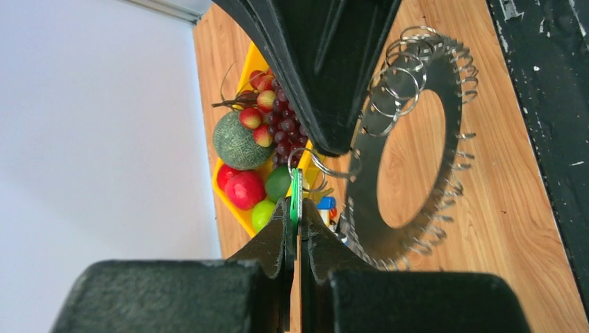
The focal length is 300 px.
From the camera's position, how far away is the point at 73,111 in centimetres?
67.1

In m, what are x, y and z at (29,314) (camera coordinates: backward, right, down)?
(-0.549, -0.499, 0.268)

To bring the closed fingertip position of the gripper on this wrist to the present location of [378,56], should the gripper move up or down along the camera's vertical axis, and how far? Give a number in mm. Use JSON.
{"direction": "up", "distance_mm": 67}

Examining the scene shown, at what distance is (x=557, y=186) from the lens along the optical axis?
0.996 ft

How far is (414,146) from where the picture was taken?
1.358ft

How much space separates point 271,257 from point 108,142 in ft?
2.532

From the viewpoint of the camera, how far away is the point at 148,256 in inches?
27.68

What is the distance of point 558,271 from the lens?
0.998 feet

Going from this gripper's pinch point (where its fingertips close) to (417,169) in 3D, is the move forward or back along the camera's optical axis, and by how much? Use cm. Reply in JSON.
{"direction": "forward", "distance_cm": 26.2}

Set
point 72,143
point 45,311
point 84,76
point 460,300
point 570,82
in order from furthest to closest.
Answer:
point 84,76 > point 72,143 > point 45,311 > point 570,82 > point 460,300

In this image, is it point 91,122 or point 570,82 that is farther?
point 91,122

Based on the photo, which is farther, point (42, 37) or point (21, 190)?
point (42, 37)

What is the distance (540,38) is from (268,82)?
37.4 cm

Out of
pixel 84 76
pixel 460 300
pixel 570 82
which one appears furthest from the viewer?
pixel 84 76

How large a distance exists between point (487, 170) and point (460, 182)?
3.4 centimetres

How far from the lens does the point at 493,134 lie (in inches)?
13.58

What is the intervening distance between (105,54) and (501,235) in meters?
0.902

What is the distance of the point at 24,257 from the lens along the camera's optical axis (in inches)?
22.16

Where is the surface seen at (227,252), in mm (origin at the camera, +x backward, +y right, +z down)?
(-779, -189, 215)

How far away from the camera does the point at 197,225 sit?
0.800 meters

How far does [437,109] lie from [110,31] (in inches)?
32.12

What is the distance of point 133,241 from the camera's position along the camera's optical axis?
69.1 centimetres

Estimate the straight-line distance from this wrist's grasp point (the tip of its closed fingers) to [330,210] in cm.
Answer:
37.6

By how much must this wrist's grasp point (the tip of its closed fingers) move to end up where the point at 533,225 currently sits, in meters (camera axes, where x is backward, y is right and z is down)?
(-0.169, 0.252, 0.042)

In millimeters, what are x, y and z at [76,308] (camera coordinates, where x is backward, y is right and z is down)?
(-32, -24, 15)

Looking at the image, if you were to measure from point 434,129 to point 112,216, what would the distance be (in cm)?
68.2

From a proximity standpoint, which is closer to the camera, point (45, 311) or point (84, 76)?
point (45, 311)
